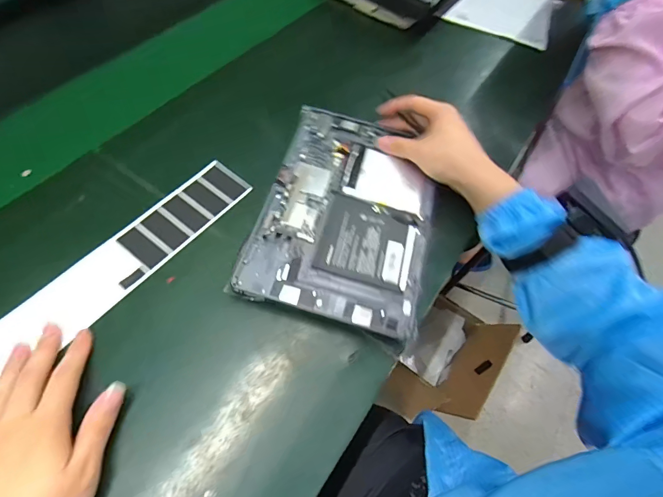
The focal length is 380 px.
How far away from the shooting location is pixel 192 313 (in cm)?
34.3

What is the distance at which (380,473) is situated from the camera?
0.432 metres

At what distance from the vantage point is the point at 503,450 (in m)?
1.006

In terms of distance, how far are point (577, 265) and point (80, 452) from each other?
43.3 cm

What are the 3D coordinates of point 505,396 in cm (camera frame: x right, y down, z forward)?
(48.4, 41.2, 105.8)

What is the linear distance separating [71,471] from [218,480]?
0.100 m

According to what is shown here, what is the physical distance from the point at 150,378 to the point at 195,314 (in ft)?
0.207

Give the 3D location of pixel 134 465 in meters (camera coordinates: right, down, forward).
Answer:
(-0.147, 0.162, 0.281)

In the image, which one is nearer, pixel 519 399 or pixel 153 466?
pixel 153 466

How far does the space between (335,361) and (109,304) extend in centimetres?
20.6

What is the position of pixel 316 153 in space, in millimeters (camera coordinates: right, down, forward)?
(-17, -108, 428)

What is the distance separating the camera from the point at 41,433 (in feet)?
0.833

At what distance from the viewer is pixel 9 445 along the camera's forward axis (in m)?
0.248

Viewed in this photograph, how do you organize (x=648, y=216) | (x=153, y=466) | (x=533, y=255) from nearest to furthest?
1. (x=153, y=466)
2. (x=533, y=255)
3. (x=648, y=216)

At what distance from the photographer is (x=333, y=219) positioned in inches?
15.22

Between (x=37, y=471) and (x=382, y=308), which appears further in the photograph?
(x=382, y=308)

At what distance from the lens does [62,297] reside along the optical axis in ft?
1.080

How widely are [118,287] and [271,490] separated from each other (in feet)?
0.709

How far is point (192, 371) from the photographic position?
324 millimetres

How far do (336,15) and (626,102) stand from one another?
43.8cm

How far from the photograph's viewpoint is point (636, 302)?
1.108 ft

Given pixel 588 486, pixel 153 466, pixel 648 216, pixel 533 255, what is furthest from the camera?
pixel 648 216

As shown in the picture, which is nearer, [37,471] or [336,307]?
[37,471]
